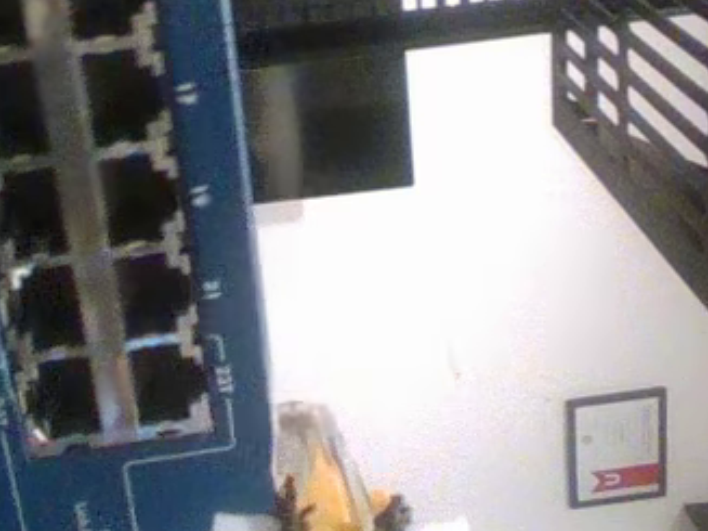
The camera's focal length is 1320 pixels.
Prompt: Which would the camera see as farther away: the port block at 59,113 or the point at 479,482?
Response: point at 479,482

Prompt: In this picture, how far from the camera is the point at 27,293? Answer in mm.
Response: 183

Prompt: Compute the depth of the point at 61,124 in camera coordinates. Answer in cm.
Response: 16.8

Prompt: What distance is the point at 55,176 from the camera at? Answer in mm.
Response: 172

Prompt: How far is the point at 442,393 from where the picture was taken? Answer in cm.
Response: 500.9

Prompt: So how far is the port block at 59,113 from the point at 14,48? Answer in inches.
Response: 0.4

